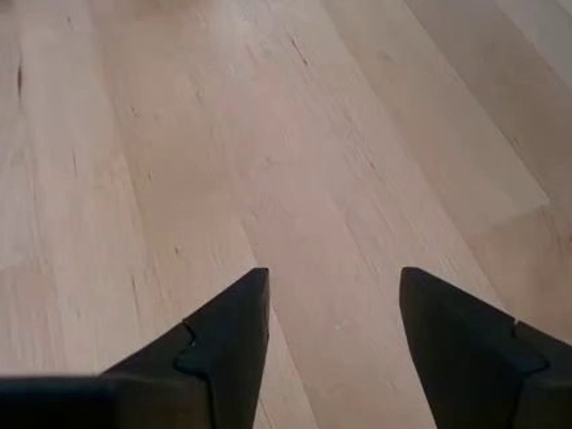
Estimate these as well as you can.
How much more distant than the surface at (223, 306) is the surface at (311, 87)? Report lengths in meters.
roughly 0.162 meters
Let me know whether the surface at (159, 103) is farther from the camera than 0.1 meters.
yes
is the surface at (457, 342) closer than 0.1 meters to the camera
yes
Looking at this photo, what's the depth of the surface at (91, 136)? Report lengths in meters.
roughly 0.244 meters
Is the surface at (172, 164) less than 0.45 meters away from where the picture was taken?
yes
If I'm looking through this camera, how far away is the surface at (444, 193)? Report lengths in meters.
roughly 0.207 meters
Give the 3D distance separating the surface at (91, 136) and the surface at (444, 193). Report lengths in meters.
roughly 0.193 meters
